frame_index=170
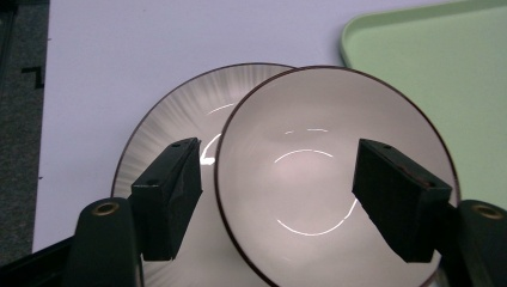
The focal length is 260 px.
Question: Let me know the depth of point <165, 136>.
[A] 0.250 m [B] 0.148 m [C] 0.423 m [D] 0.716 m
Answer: [A]

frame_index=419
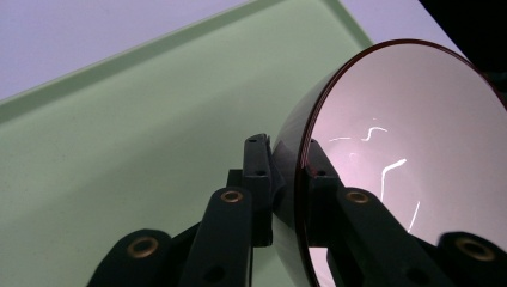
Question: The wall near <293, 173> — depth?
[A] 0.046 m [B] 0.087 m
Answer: [B]

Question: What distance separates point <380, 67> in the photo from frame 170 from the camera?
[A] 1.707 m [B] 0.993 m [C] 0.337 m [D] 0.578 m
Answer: [C]

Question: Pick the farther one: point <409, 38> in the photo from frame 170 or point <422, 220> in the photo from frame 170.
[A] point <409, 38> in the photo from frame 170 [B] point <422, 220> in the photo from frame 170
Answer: [A]

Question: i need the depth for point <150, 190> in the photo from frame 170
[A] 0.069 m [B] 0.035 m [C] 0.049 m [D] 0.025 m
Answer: [A]

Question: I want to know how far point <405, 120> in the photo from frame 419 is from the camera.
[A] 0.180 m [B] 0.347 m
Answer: [A]

